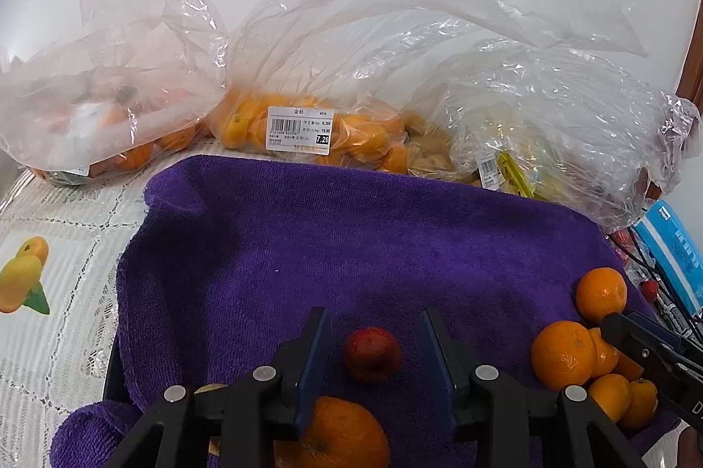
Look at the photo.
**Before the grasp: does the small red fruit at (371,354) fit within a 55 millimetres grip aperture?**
Yes.

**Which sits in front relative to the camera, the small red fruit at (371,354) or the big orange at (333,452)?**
That would be the big orange.

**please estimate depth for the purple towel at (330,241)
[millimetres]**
Its depth is about 181 millimetres.

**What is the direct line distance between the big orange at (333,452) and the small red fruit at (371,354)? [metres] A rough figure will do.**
My estimate is 0.05 metres.

